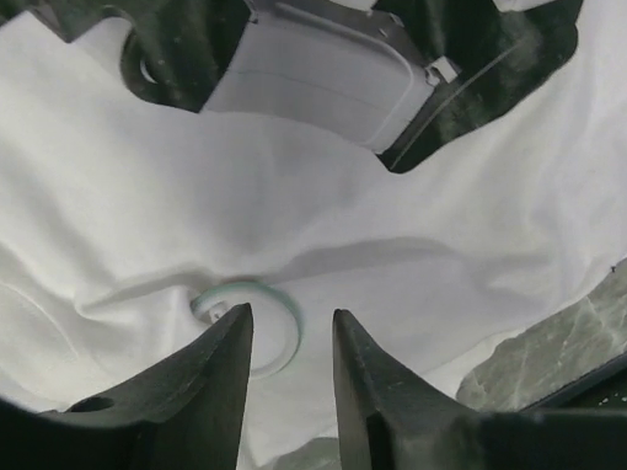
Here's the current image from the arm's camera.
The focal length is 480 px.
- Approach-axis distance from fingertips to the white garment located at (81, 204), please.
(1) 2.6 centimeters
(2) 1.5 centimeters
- (1)
